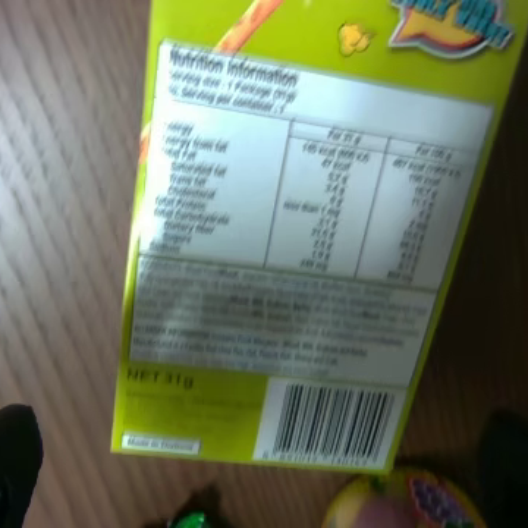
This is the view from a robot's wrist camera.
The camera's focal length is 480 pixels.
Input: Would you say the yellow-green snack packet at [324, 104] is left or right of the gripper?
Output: I'm going with right.
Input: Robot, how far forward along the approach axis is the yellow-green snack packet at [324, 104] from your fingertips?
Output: 3.5 centimetres more.
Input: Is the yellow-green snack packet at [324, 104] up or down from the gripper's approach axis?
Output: Move up.
